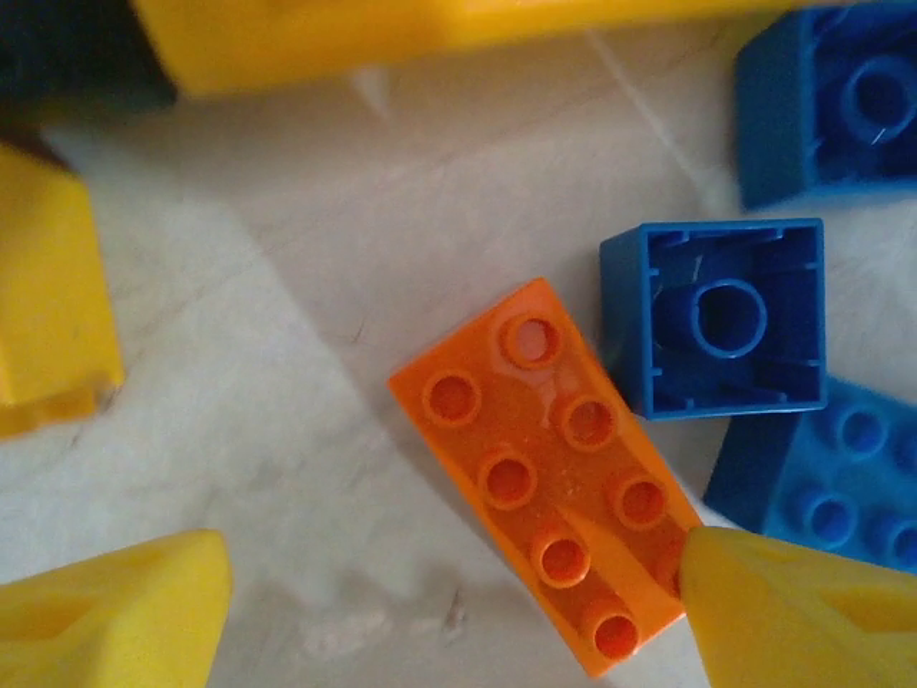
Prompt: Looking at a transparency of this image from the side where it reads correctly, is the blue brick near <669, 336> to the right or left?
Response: right

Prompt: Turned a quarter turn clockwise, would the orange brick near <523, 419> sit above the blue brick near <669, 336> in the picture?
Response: yes

